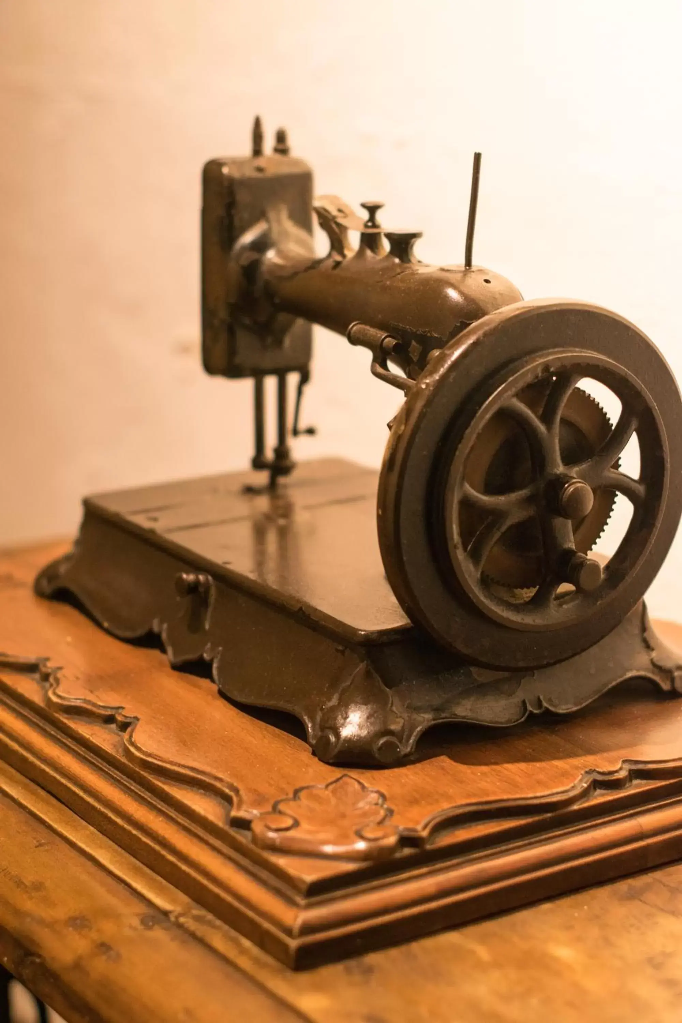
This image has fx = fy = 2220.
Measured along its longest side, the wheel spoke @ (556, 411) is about 5 cm.
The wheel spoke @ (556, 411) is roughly 1 cm across.
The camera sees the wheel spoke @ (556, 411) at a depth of 109 cm.
